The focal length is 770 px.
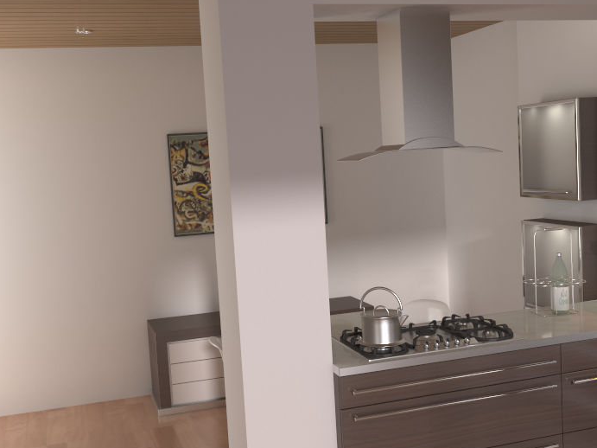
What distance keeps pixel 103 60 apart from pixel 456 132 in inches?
114

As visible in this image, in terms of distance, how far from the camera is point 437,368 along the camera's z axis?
338 centimetres

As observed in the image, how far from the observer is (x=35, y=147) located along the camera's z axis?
5657 millimetres

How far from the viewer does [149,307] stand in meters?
5.99

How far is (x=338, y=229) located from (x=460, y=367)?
10.1 feet

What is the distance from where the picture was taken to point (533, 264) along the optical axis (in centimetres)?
499

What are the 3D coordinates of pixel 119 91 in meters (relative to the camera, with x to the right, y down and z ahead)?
(-1.36, -1.01, 5.81)

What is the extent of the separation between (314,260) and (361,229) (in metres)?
3.27

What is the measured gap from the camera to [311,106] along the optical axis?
10.5ft

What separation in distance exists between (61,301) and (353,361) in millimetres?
3177

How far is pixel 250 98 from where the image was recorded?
10.2ft

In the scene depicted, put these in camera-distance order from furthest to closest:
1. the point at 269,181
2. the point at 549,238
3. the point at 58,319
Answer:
the point at 58,319 → the point at 549,238 → the point at 269,181

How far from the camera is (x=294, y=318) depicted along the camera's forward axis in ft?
10.6

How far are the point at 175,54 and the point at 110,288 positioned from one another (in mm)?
1875

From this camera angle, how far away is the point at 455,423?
3.43 meters

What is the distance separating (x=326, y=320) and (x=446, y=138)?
0.99 metres

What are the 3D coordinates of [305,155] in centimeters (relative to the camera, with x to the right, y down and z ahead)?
(3, -29, 321)

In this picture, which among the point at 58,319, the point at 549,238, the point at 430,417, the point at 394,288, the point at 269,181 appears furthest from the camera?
the point at 394,288

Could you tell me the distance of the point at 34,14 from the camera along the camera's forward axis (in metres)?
4.39

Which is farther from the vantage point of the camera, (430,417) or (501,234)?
(501,234)

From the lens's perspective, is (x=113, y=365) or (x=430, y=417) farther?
(x=113, y=365)

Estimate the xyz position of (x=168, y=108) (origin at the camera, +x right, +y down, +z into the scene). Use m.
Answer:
(-1.00, -0.89, 5.93)

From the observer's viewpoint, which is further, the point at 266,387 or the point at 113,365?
the point at 113,365
